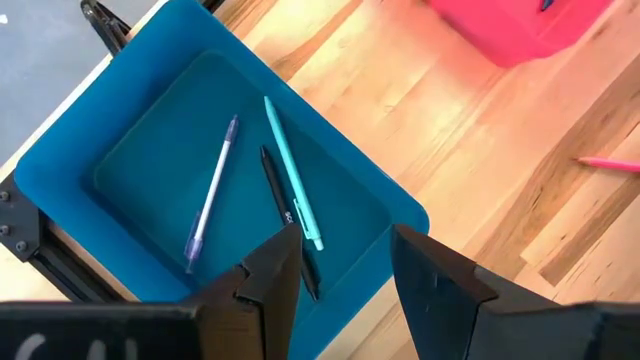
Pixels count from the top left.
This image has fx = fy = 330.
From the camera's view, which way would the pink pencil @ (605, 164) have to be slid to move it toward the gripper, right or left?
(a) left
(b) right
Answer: (a)
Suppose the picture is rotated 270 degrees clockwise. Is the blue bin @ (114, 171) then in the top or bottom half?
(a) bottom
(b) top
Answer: (a)
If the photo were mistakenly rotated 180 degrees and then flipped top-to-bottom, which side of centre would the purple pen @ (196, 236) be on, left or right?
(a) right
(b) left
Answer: (a)
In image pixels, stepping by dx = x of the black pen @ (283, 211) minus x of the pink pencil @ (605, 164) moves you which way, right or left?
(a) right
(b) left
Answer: (b)
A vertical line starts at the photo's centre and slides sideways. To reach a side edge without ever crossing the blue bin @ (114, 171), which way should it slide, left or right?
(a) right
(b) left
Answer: (a)
